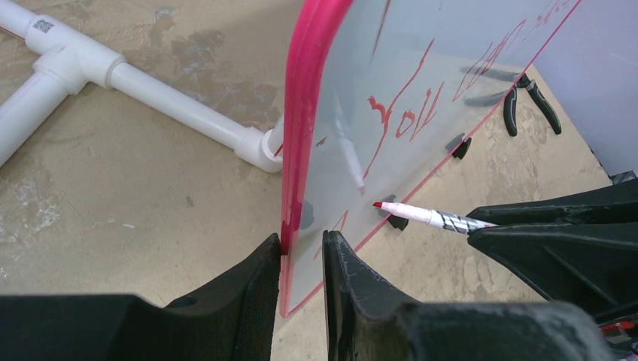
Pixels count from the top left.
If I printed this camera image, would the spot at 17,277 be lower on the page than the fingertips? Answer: yes
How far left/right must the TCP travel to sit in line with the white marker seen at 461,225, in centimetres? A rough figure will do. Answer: 9 centimetres right
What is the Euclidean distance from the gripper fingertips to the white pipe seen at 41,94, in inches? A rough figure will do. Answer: about 10 inches
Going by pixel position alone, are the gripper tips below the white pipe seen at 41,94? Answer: yes
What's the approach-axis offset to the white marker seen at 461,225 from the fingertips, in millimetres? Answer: about 23 millimetres
